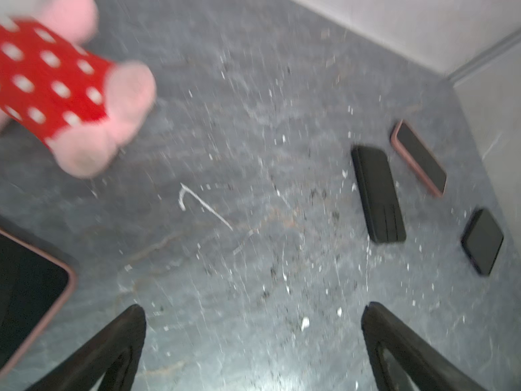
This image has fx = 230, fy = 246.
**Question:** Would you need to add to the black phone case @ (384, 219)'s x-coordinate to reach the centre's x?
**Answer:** no

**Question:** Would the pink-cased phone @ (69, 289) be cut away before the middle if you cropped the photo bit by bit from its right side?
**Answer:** no

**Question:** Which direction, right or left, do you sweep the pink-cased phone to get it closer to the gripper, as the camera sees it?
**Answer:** right

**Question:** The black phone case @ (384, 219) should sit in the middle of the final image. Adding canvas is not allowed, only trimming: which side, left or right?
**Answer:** left

